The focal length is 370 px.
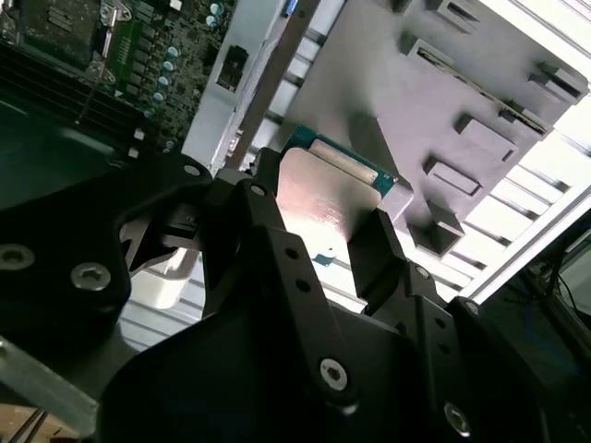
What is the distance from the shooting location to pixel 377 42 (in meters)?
0.31

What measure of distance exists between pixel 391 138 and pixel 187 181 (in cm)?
28.4

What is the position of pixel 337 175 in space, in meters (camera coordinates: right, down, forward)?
(0.017, -0.017, 0.144)

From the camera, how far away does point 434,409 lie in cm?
6.4

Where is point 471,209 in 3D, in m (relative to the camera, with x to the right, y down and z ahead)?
(0.188, -0.010, 0.386)

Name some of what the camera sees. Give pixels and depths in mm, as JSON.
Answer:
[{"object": "cpu", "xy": [329, 194], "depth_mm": 144}]

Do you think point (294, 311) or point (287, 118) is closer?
point (294, 311)

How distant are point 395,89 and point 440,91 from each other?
4.0 centimetres

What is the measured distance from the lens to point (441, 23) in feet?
0.96

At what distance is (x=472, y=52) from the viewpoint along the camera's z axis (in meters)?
0.30

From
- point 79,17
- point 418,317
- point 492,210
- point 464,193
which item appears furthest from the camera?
point 492,210

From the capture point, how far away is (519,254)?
41.9 centimetres

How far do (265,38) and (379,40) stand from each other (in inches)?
7.19

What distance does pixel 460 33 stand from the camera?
0.30m

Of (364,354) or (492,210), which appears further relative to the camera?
(492,210)

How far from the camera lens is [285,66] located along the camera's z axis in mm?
311

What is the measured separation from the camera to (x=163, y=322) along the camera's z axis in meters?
0.51

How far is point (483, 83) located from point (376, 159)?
143 millimetres
